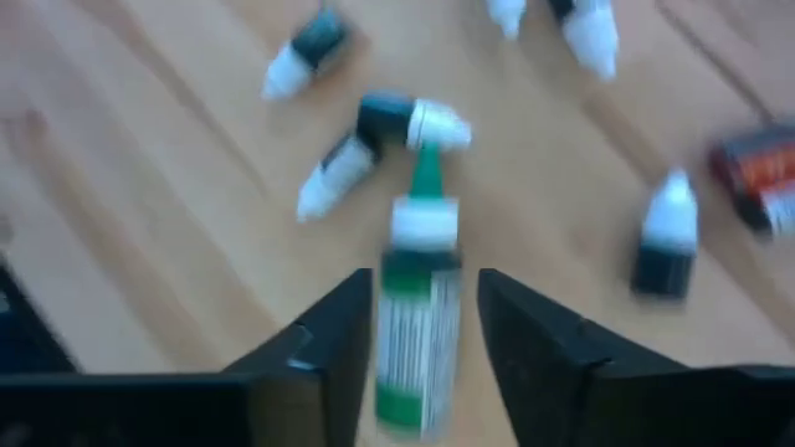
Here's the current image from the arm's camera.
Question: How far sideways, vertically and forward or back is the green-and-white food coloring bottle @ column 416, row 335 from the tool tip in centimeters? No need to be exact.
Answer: 0 centimetres to the left, 4 centimetres down and 4 centimetres forward

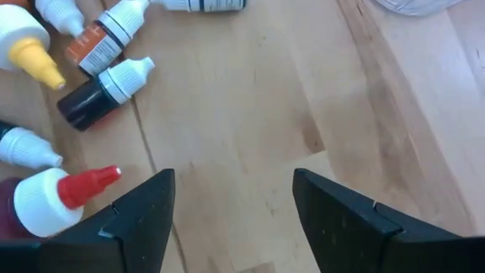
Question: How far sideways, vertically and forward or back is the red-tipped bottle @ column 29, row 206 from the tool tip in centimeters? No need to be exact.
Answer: 9 centimetres to the left, 1 centimetre down and 0 centimetres back

